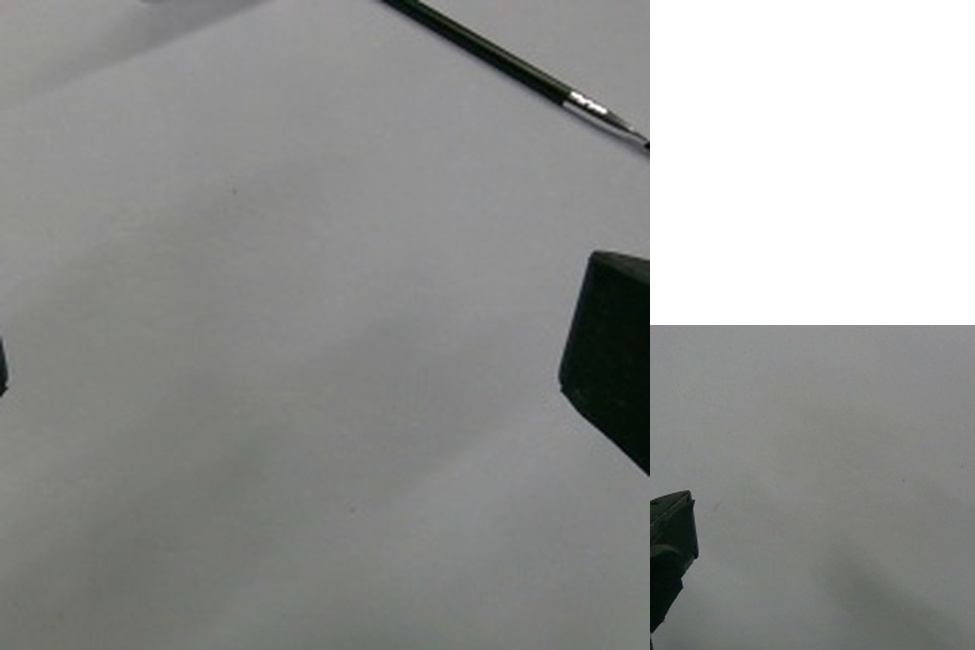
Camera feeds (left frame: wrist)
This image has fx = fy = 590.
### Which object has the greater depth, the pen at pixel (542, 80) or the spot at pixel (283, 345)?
That would be the pen at pixel (542, 80).

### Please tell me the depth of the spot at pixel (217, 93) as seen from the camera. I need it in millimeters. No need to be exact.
About 211 millimeters from the camera.

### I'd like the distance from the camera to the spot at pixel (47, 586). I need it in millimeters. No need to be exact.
It's 133 millimeters away.

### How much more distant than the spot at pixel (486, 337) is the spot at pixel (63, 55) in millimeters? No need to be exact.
Roughly 36 millimeters farther from the camera.

